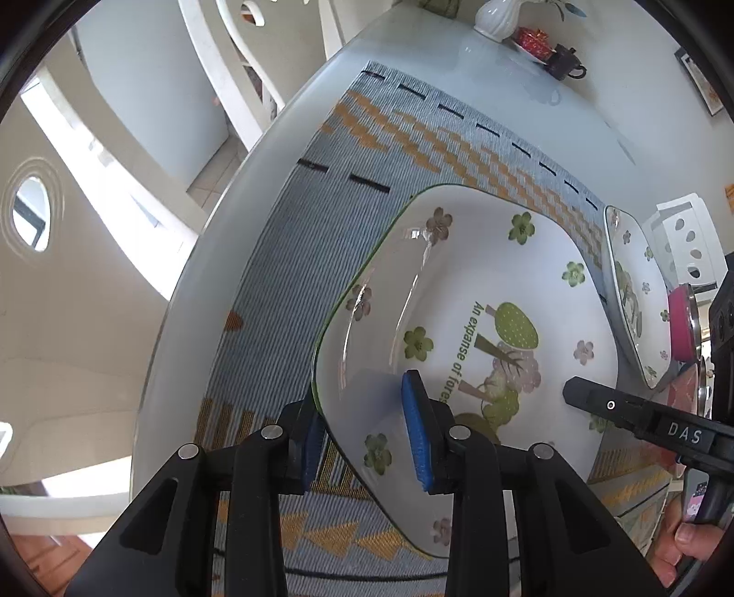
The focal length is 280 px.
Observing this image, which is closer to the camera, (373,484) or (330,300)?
(373,484)

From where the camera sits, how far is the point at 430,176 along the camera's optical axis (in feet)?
0.570

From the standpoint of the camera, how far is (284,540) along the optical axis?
0.100 m

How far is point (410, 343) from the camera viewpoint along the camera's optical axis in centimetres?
13.0

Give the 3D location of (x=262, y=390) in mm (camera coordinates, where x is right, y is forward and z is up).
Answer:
(-47, 119, -38)

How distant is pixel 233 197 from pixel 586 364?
24.2cm

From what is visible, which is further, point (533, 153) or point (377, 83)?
point (533, 153)

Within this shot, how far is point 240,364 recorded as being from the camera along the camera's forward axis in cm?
12.0

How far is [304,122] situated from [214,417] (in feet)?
0.619

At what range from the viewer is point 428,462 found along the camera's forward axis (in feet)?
0.224

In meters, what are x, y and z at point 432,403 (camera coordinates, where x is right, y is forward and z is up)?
(0.024, 0.094, -0.034)

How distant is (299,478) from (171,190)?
0.258 metres

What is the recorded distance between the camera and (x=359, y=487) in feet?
0.382

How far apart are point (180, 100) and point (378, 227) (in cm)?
95.5

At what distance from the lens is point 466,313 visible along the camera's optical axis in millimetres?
138

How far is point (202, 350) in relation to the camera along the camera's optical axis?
0.116m

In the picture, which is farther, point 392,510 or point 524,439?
point 524,439

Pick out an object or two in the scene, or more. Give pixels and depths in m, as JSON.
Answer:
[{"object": "woven placemat", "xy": [294, 276], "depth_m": 0.136}, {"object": "forest-print bowl", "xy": [464, 331], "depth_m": 0.136}]
